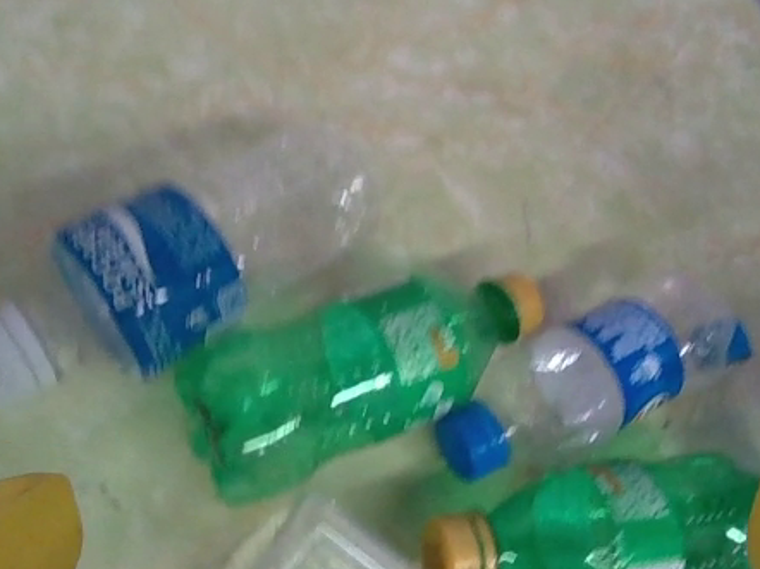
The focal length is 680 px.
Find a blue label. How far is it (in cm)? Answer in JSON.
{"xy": [150, 270], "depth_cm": 22.7}
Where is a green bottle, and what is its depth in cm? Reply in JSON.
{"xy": [604, 537], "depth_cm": 25.6}
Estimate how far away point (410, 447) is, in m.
0.30
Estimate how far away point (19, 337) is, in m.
0.22
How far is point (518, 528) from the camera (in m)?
0.26
